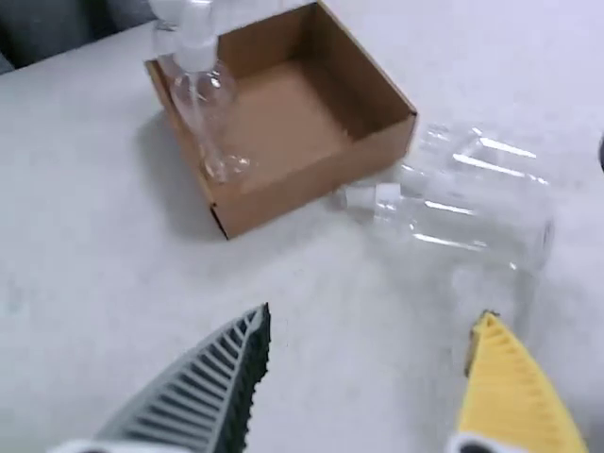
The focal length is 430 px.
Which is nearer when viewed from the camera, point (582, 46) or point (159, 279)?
point (159, 279)

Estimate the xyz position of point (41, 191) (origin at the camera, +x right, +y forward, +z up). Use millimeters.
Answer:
(-207, 339, 29)

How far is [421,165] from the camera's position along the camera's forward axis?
329 millimetres

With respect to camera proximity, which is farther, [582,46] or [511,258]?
[582,46]

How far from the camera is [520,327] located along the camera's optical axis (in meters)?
0.270

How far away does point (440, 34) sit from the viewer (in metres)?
0.392

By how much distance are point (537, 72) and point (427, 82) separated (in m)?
0.093

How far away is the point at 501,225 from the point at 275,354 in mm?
181

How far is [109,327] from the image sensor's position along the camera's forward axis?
285 millimetres

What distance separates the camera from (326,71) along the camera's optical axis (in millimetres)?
380

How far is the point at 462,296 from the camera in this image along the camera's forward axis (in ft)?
0.923

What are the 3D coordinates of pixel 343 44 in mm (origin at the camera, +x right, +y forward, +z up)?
(33, 352, 150)

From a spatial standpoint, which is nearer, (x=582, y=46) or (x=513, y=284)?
(x=513, y=284)

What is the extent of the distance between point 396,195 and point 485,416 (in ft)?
0.796

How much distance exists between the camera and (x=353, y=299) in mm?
284

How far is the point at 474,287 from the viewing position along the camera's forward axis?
11.18 inches

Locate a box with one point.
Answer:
(311, 175)

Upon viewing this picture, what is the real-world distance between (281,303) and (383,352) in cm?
7.3
